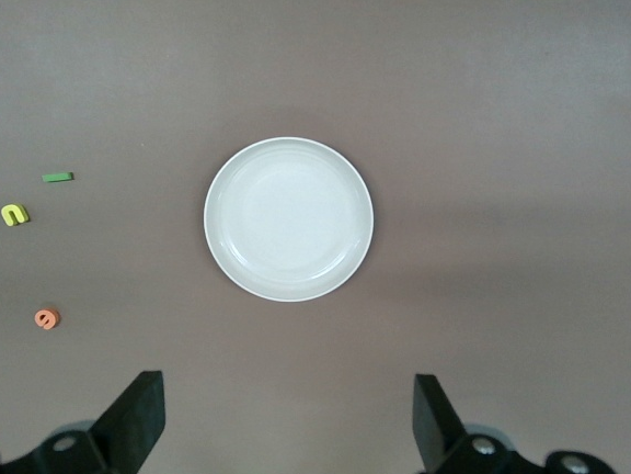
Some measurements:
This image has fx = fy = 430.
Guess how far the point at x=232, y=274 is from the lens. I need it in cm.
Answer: 51.9
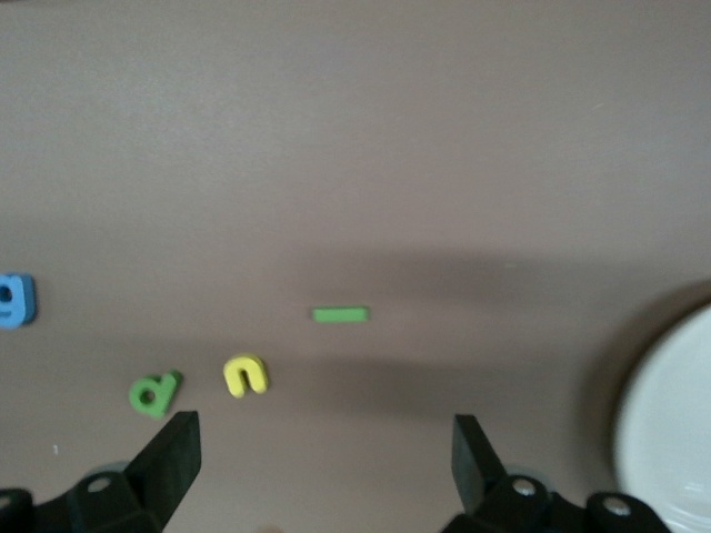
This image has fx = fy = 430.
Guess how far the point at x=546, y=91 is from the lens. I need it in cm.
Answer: 24.8
